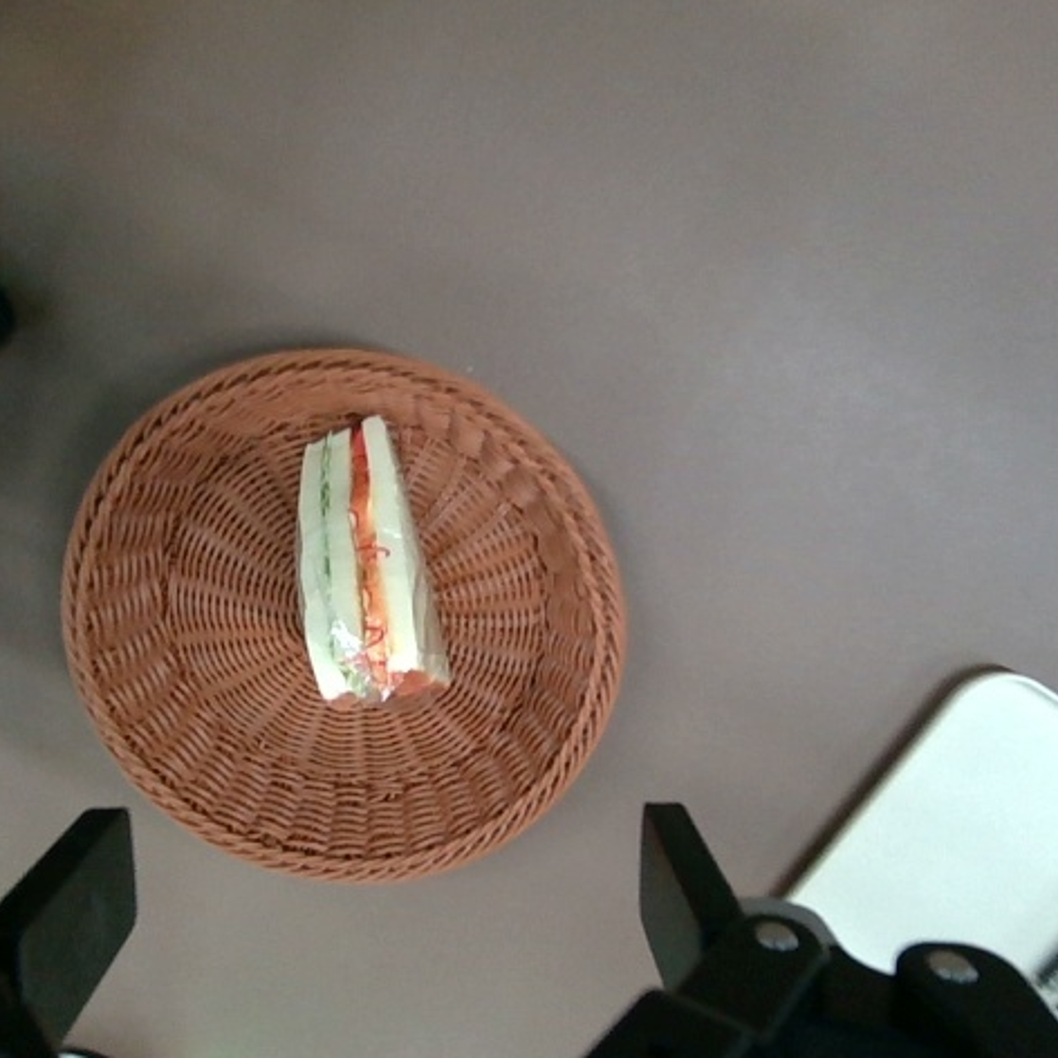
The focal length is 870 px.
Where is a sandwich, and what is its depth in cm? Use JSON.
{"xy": [364, 565], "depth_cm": 39.9}
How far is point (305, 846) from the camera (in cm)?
49.1
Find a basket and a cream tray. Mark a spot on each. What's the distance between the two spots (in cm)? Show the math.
Basket: at (182, 725), depth ≈ 49.9 cm
Cream tray: at (987, 814), depth ≈ 53.0 cm
Gap across the image ≈ 48.6 cm
Depth gap = 53.0 − 49.9 = 3.1 cm
Total distance = √(gap across the image² + depth gap²) = √(48.6² + 3.1²) = 48.7 cm
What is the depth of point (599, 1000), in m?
0.571
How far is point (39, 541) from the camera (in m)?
0.499
